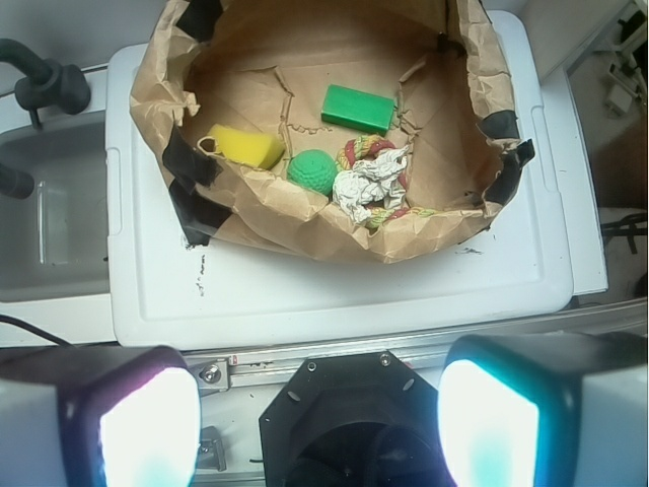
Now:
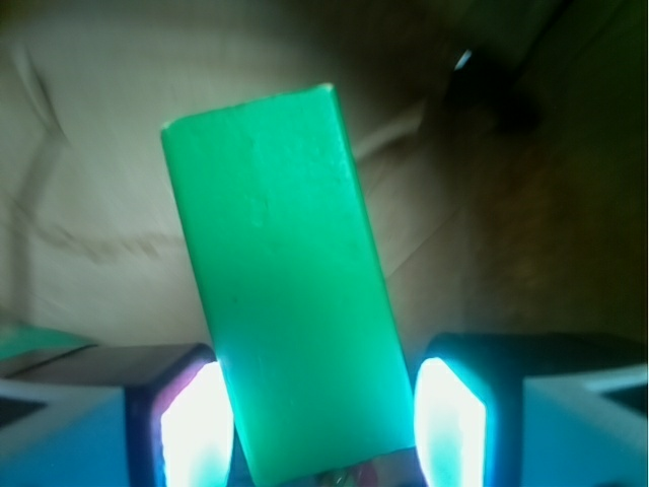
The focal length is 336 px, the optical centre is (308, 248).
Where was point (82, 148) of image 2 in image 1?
[300, 94]
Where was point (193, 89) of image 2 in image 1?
[334, 65]
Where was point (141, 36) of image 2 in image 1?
[311, 49]
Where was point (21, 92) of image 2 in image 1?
[273, 78]
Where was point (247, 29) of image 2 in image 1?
[350, 37]
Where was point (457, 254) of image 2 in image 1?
[455, 110]
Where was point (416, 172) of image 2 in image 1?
[431, 79]
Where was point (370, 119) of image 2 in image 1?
[406, 61]
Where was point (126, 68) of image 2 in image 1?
[308, 62]
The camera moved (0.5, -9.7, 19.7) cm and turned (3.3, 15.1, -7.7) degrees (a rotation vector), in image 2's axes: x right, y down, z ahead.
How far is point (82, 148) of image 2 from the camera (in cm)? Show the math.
Same point in image 1: (300, 94)
Lens distortion: too large to triangulate
Estimated depth ≈ 10.7 cm
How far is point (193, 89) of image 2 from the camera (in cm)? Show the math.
Same point in image 1: (334, 65)
Lens distortion: small
With the camera's turn undone = (334, 65) rotated by (-3.3, -15.1, 7.7) degrees = (268, 88)
Disparity in x = 268 - 193 = 75 px
Pixels from centre = 268 - 308 = -40 px
Depth = (focal length × move right - pixels from centre × move ahead) / disparity = (336 × 0.5 - (-40) × 19.7) / 75 = (168 - (-788)) / 75 = 956 / 75 = 12.7 cm
